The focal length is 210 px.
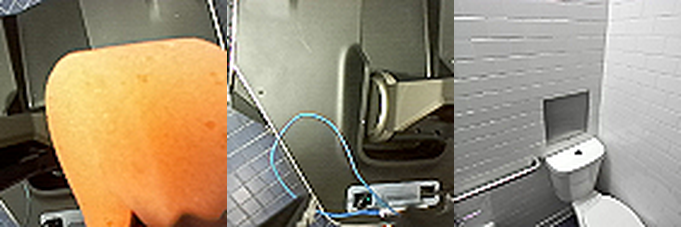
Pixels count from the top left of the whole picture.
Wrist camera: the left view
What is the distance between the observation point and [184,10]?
0.364 metres

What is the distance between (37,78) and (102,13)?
8.16 inches

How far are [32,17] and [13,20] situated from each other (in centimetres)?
4.5

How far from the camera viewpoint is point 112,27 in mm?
405

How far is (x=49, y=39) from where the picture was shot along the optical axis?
489 mm

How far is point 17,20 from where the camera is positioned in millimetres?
520

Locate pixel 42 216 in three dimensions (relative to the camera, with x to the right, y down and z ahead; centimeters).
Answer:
(-15.6, 22.6, 46.6)

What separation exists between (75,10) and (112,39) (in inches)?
5.32

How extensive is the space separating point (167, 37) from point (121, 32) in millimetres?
86

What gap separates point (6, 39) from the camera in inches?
19.06

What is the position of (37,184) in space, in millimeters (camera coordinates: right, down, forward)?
(-161, 151, 450)

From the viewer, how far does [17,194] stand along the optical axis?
1.577 ft

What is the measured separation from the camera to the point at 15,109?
1.565 feet

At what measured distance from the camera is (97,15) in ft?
1.352

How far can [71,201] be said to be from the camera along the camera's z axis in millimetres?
441

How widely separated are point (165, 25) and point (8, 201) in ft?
1.666

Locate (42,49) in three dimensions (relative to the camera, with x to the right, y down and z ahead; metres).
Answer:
(-0.164, -0.148, 0.493)
